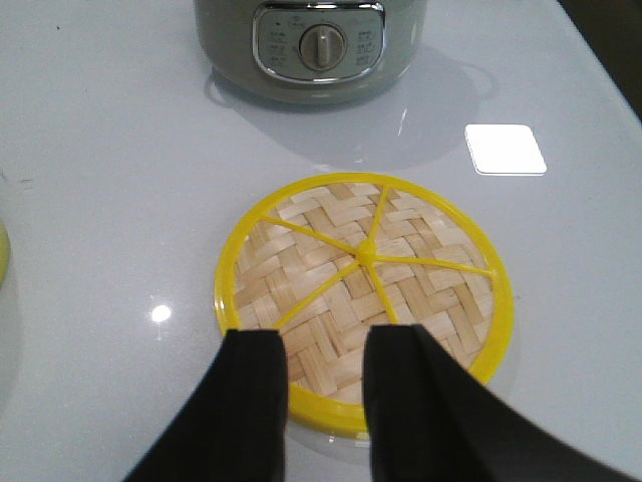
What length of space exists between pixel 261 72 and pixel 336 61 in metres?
0.074

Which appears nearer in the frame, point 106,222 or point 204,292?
point 204,292

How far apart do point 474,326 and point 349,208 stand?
0.427 feet

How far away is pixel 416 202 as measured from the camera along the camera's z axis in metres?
0.412

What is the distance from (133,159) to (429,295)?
11.82 inches

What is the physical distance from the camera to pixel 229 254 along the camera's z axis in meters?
0.377

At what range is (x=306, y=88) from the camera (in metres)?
0.477

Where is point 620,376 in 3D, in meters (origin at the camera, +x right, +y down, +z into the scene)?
(0.212, 0.102, 0.349)

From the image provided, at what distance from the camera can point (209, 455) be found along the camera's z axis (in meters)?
0.069

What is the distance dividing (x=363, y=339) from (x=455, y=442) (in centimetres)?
25.4

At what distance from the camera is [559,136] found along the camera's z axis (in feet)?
1.684

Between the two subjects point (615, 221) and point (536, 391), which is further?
point (615, 221)

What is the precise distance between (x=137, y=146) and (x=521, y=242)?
362 millimetres

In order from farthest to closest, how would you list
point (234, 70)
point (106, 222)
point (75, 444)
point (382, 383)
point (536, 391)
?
1. point (234, 70)
2. point (106, 222)
3. point (536, 391)
4. point (75, 444)
5. point (382, 383)

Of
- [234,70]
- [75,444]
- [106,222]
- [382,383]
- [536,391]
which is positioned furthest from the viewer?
[234,70]

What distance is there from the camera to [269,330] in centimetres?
10.4

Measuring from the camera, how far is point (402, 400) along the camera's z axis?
0.281 feet

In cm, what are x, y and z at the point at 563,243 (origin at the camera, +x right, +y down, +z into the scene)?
(20.8, 1.2, 42.2)

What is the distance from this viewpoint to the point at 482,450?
0.217 ft

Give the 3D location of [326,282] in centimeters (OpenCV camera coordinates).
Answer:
(0.6, 3.7, 34.3)

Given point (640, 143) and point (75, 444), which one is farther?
point (640, 143)

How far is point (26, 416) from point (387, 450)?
0.318 metres

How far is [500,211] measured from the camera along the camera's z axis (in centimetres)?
44.3
